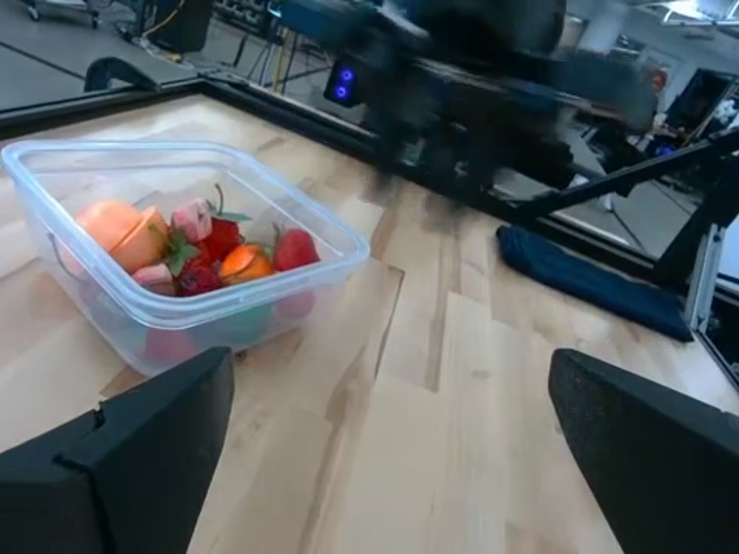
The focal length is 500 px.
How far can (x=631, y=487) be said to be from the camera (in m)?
0.083

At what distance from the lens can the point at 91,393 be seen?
0.811ft

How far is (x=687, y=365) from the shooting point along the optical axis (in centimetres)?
52.7

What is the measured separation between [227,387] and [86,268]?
0.170 metres

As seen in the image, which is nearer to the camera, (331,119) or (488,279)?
(488,279)

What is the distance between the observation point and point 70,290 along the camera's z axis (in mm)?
289

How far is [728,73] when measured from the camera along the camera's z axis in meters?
3.104

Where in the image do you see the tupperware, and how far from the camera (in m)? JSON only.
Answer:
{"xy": [185, 245], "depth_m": 0.318}

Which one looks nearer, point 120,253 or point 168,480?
point 168,480

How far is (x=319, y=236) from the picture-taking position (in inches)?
13.95

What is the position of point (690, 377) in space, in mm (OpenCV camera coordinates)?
(320, 101, 506)

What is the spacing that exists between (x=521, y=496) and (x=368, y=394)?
0.353 feet

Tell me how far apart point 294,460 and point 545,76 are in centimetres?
22.4

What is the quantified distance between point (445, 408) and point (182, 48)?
11.134ft

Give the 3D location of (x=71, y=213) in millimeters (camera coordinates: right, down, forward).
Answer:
(-191, -41, 311)

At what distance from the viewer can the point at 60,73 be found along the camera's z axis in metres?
2.428

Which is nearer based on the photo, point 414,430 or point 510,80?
point 510,80

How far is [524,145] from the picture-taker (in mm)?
252
